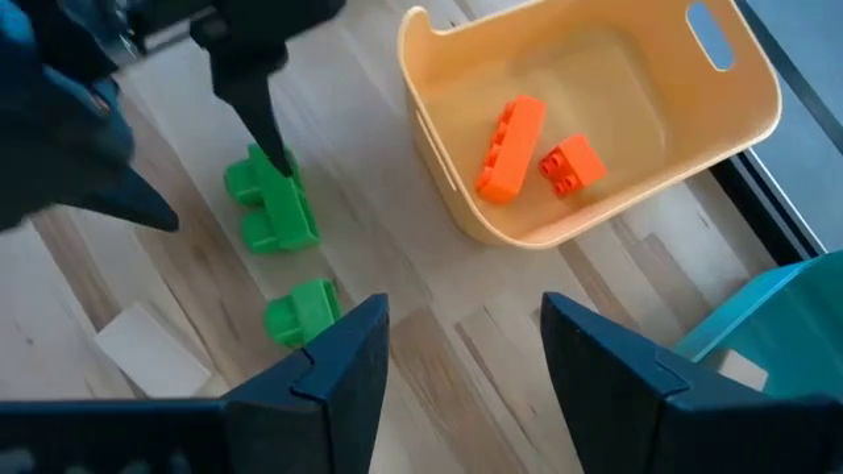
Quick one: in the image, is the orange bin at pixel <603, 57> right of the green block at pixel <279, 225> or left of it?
right
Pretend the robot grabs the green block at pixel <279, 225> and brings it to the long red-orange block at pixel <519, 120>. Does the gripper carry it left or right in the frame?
right
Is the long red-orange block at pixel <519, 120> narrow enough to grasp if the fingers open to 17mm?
no
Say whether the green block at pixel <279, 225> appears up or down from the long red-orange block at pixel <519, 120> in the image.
down
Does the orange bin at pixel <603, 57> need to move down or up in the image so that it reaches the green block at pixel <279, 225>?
down
